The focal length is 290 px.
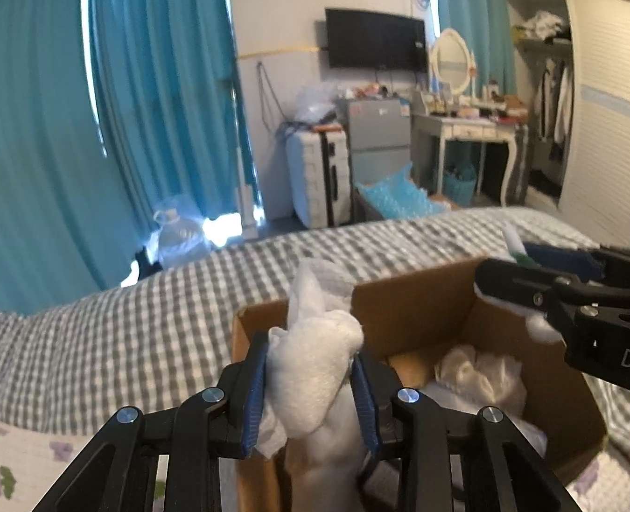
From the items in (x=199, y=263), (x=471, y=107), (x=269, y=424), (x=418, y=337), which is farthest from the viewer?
(x=471, y=107)

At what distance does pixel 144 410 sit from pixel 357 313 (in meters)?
0.228

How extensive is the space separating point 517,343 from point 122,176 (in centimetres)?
208.4

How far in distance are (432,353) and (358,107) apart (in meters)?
1.445

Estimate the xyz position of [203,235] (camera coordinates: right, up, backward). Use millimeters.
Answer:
(-546, 101, -1334)

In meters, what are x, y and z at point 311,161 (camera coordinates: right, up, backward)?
(-0.014, 0.496, -1.460)

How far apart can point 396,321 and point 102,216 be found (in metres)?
1.676

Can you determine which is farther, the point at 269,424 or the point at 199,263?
the point at 199,263

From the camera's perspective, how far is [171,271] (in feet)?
1.248

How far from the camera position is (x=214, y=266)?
15.08 inches

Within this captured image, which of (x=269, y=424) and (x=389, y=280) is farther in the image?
(x=389, y=280)

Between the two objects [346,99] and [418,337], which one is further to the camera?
[346,99]

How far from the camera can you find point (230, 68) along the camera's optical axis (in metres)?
1.500

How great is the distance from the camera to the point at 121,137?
4.713ft

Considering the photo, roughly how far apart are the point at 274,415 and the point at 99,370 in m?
0.292

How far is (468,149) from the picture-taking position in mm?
1933

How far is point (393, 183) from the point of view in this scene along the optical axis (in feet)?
4.481

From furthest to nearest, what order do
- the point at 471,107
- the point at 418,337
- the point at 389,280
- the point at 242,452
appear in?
the point at 471,107 → the point at 418,337 → the point at 389,280 → the point at 242,452

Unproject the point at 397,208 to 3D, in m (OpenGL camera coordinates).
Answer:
(0.394, 0.226, -1.326)

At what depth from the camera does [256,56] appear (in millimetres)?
1436

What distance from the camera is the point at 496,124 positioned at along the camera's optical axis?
152.1 centimetres

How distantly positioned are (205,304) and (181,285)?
0.180ft

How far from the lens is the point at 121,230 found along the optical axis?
4.911 feet
